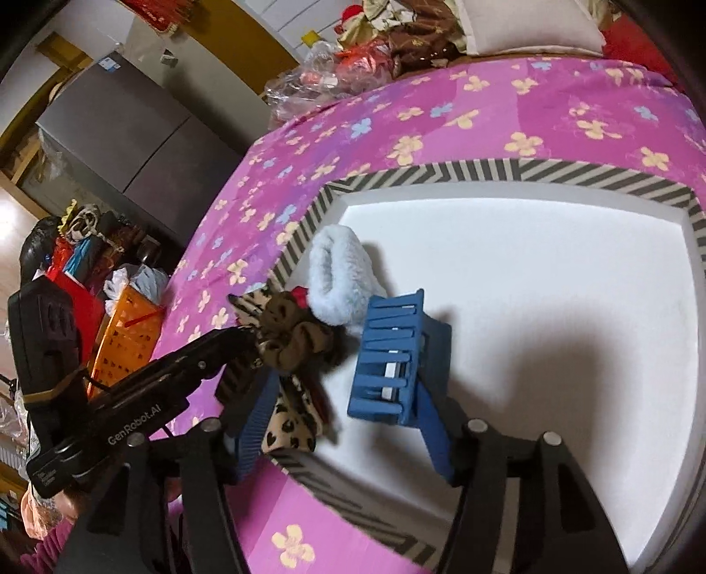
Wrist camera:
What's the distance between the tray at (486,175) and the surface at (430,436)?
[1] 93 mm [2] 50 mm [3] 172 mm

3

I want to know how far the surface at (426,241) is from the camera.
[1] 19 mm [2] 192 mm [3] 88 mm [4] 41 mm

2

I need to know which of the tray at (486,175) and the surface at (430,436) is farther from the camera.
[1] the tray at (486,175) [2] the surface at (430,436)

1

Give me the range from the camera to the surface at (234,243).
[1] 435 mm [2] 232 mm

1

